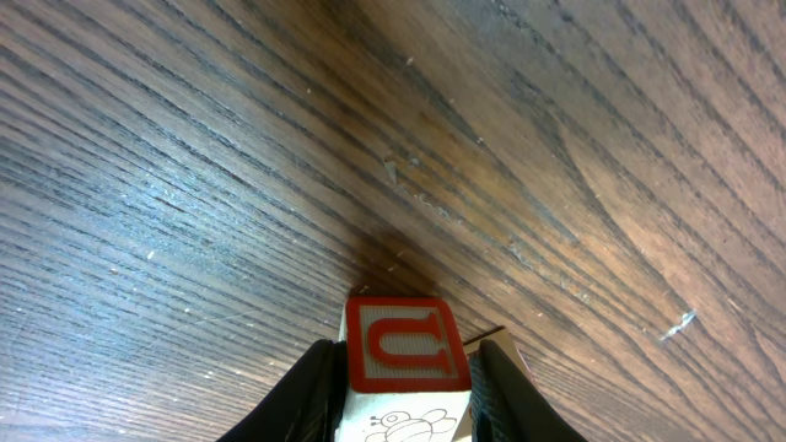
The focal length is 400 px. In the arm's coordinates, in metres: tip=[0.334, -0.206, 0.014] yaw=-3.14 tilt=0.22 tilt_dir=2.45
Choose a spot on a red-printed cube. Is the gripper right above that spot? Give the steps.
Red-printed cube: at (405, 350)
Where the gripper would land: (390, 362)
Offset right in the picture ≈ 0.004 m
Offset up in the picture ≈ 0.004 m
Picture right, in the arm's axes = (cos(yaw), sin(yaw)) = (cos(-3.14), sin(-3.14)) = (-1.000, -0.002)
Picture up, in the arm's axes = (-sin(yaw), cos(yaw)) = (0.002, -1.000)
Move = offset right × picture right + offset up × picture up = 0.004 × (-1.000, -0.002) + 0.004 × (0.002, -1.000) = (-0.004, -0.004) m
New position = tip + move = (0.334, -0.206) + (-0.004, -0.004) = (0.330, -0.210) m
Length of the move = √((-0.004)² + (-0.004)²) = 0.006 m
Lined up (within 0.02 m)? 0.006 < 0.02, so yes
